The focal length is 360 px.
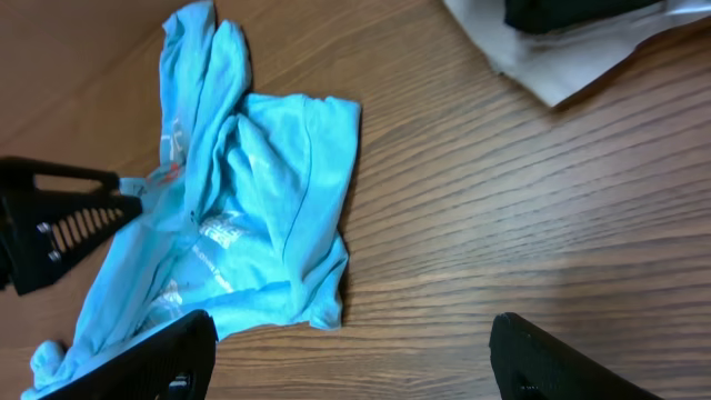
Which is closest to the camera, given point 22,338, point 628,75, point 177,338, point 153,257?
point 177,338

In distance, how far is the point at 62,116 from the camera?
0.57m

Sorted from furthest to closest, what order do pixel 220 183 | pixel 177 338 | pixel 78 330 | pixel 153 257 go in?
pixel 78 330 > pixel 153 257 > pixel 220 183 > pixel 177 338

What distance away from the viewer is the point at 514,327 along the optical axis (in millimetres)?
82

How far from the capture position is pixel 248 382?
1.116ft

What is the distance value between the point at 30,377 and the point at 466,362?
0.65 m

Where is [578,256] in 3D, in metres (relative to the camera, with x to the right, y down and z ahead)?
(0.142, 0.036, 0.225)

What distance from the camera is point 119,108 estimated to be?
1.629 ft

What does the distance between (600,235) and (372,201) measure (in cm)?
15.8

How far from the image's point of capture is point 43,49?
0.46 metres

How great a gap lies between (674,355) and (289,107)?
0.33 meters

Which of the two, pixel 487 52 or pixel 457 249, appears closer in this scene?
pixel 487 52

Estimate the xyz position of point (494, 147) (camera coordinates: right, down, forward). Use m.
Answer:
(0.101, -0.036, 0.256)

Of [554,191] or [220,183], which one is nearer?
[554,191]

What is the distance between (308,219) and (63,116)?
0.54 m

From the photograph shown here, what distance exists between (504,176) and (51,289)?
641 millimetres

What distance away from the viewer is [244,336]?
34.7 cm

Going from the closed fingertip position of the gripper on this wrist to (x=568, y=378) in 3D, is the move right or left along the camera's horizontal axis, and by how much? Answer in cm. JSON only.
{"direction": "right", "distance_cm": 3.8}

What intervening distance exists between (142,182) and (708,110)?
484 mm

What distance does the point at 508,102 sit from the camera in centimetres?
25.4

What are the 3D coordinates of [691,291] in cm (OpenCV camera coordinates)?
(18.8, 5.2, 19.8)

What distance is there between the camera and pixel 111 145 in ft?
1.63

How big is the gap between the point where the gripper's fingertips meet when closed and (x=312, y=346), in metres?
0.24

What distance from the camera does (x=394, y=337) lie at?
0.28 meters

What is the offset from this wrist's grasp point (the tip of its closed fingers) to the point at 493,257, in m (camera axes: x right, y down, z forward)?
(0.098, 0.006, 0.154)

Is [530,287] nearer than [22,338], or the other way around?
[530,287]

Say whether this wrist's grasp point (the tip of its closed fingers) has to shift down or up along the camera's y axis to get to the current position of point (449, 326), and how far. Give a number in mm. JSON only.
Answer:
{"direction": "down", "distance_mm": 57}
